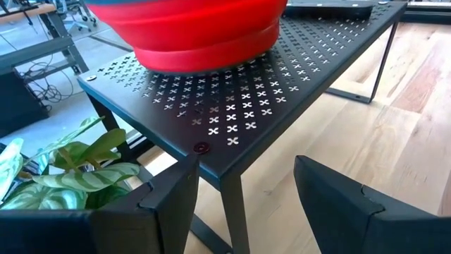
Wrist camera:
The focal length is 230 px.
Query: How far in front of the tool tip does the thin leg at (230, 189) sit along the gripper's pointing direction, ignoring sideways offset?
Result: ~1.1 cm.
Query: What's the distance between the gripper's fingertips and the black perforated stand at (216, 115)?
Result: ~5.7 cm.
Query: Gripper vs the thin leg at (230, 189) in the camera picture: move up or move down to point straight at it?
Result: Down.
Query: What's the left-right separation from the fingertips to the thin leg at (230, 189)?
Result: Left 0.8 cm.
